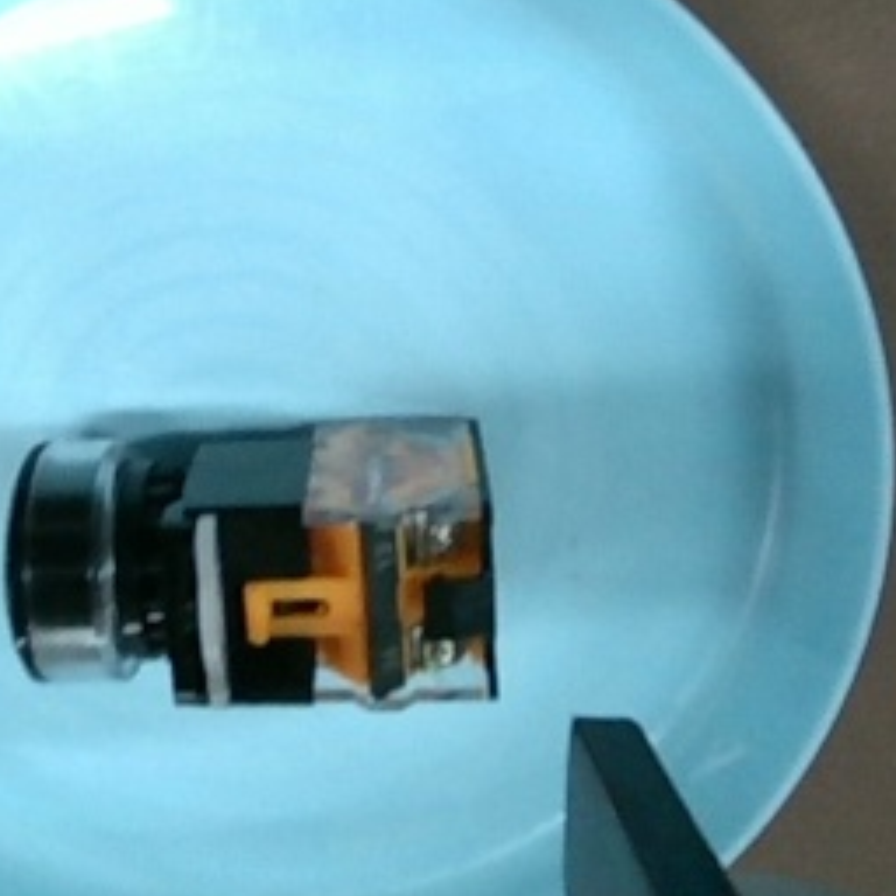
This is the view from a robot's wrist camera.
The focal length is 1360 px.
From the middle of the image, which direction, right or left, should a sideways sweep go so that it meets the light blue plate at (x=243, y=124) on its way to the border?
left
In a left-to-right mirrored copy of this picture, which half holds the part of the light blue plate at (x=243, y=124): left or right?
right
